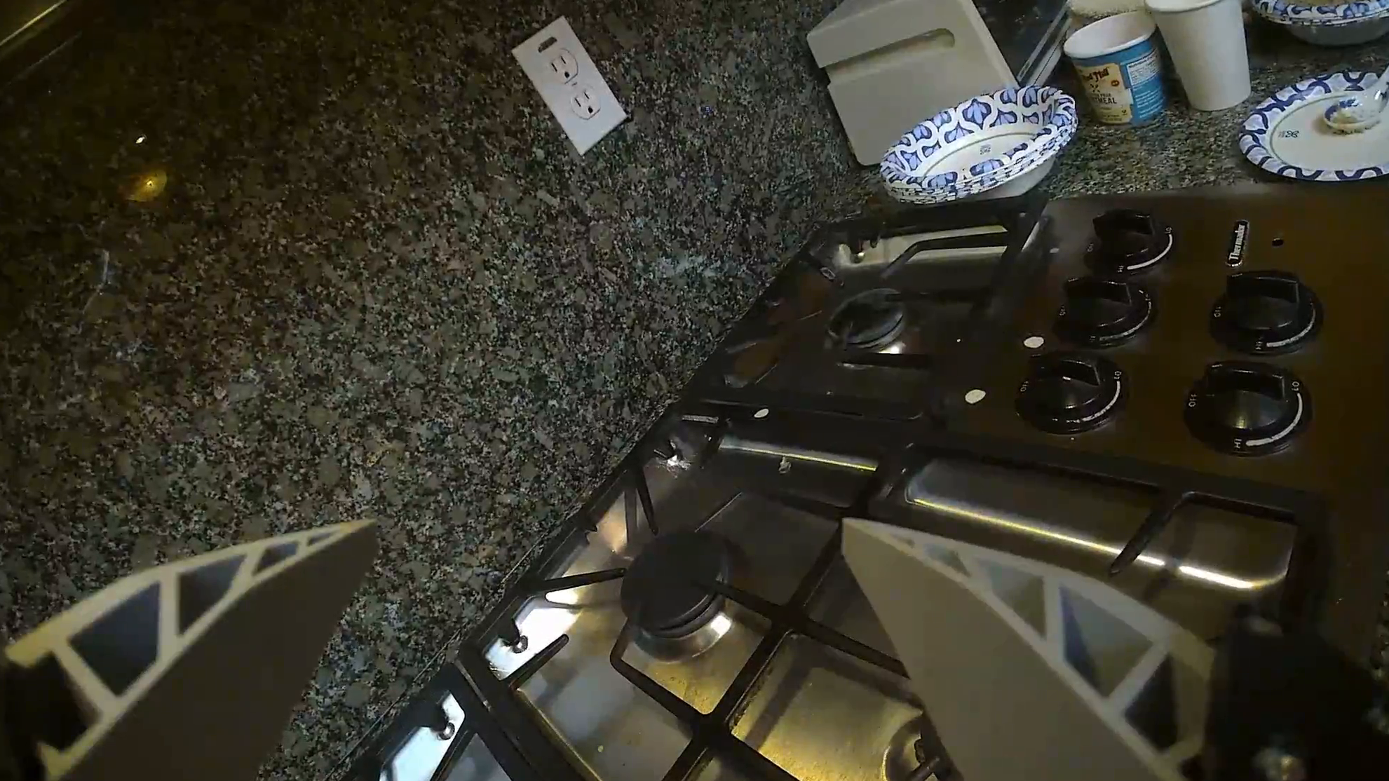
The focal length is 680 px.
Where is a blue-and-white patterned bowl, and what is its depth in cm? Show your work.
Pixel: (966, 143)
Edges: (883, 182), (1074, 106)
Apparent size = sqrt((1074 - 883)^2 + (182 - 106)^2) = 206 px
Real size: about 18.3 cm
Depth = focal length * real size / apparent size = 680 * 18.3 / 206 = 60.4 cm
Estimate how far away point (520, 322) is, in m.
0.611
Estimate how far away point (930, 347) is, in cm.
50.7
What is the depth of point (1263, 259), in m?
0.372
